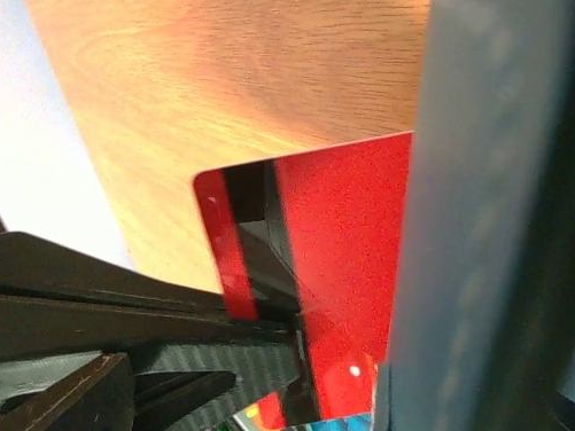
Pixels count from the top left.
The distance from the camera to the red card at (333, 255) comes out to 10.1 centimeters.
The distance separating the red card at (333, 255) and the point at (84, 136) is roughly 49.0 centimeters.
The direct distance between the point at (245, 338) and the point at (32, 358) works out to 4.3 centimeters.
The estimated depth of the point at (32, 358) from the camera is 8.8 centimeters.
In this image, the depth of the point at (75, 67) is roughly 40.0 centimeters.
Seen from the camera, the point at (245, 338) lies at a depth of 10.5 centimeters.
Looking at the point at (84, 398) and the point at (158, 116), the camera sits closer to the point at (84, 398).
Out of the point at (357, 150) and the point at (84, 136), closest to the camera is the point at (357, 150).
